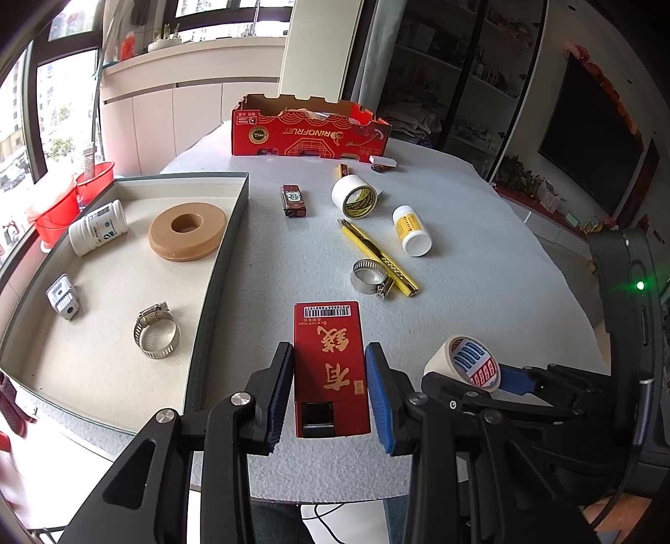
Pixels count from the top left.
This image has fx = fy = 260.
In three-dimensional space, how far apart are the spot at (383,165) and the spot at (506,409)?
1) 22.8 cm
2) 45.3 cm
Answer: 2
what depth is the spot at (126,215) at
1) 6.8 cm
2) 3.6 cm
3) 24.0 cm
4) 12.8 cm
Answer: 3
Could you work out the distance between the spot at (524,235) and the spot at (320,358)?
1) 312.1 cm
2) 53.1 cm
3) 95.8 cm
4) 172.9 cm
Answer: 2
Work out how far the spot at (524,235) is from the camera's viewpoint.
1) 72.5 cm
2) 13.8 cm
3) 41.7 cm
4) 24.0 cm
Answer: 3
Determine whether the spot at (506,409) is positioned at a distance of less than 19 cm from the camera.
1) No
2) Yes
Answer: 2
